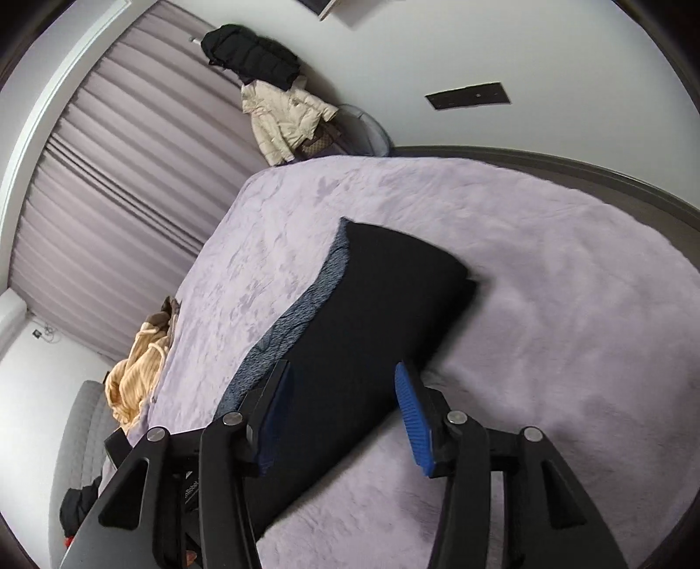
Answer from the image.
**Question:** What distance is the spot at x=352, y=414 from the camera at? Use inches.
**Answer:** 5.6 inches.

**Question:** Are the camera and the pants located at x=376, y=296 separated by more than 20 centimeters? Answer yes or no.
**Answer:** No.

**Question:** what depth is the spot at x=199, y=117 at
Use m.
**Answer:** 1.318 meters.

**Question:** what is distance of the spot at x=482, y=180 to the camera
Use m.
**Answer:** 0.170 meters.

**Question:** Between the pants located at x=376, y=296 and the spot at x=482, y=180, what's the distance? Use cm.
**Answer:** 12.2 centimeters.

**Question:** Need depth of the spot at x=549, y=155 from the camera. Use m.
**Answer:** 0.662 meters.

